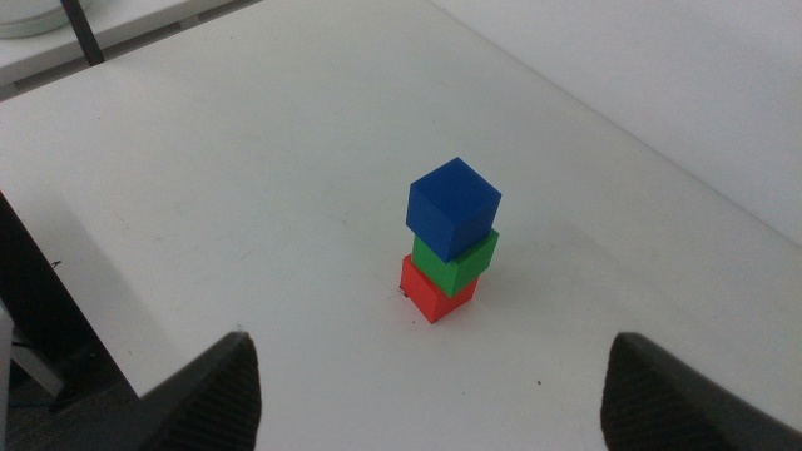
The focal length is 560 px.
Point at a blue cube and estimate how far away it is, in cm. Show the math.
Position in the image: (455, 199)
Endpoints: (420, 238), (480, 178)
Span in pixels = sqrt((480 - 420)^2 + (238 - 178)^2) = 85 px
Actual span: about 6.7 cm
Depth = focal length * actual span / span in pixels = 560 * 6.7 / 85 = 44.1 cm
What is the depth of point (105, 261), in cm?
53.4
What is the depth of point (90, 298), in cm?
50.9
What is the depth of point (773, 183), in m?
0.61
